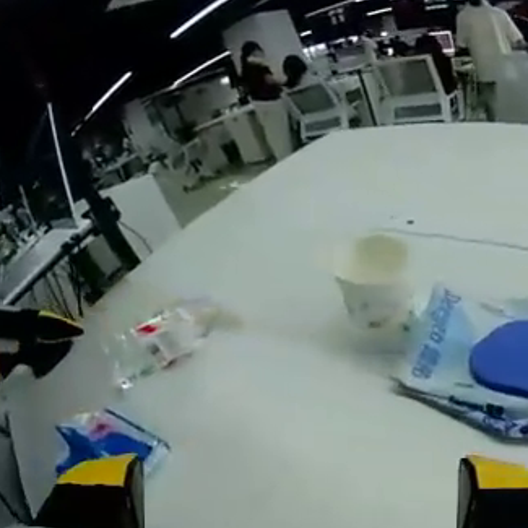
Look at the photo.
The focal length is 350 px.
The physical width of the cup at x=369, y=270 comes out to 5.2 cm.
